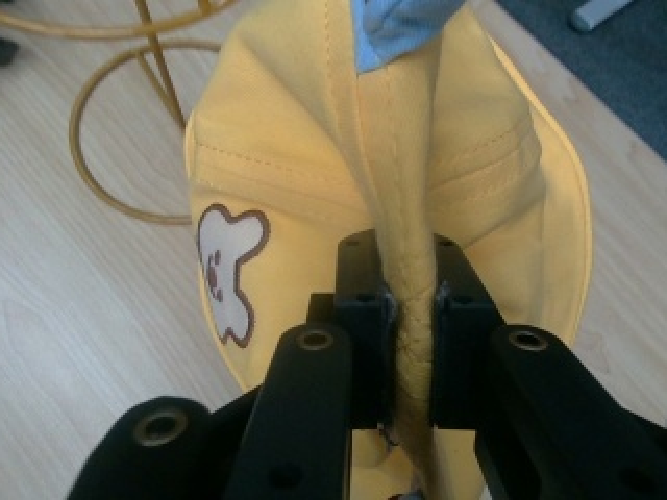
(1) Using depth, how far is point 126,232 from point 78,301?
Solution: About 55 millimetres.
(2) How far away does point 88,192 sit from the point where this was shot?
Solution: About 328 millimetres.
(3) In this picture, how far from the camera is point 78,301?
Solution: About 305 millimetres.
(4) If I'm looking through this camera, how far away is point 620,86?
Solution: About 1179 millimetres.
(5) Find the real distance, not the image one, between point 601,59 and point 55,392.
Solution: About 1422 millimetres.
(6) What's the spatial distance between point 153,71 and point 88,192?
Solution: About 111 millimetres.
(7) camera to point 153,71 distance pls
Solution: About 363 millimetres.
